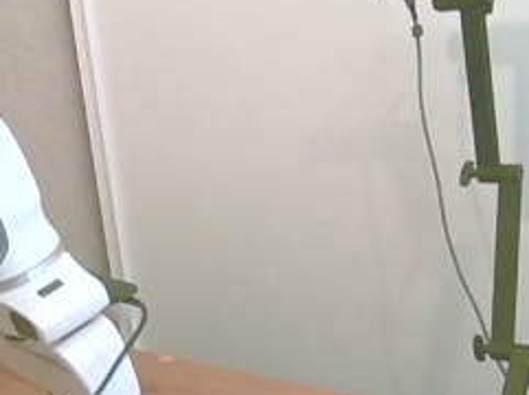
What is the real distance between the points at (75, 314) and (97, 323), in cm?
2.3
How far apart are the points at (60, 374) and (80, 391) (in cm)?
2.7
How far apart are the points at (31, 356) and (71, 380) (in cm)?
6.6
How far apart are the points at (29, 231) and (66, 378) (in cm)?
12.1
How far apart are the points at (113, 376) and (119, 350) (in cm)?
2.0
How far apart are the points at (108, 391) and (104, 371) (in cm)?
1.6
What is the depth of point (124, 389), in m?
0.667
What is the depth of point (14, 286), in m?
0.673
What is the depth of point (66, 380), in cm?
69.5
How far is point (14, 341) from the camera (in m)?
0.712
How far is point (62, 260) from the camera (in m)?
0.697
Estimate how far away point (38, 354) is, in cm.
72.7
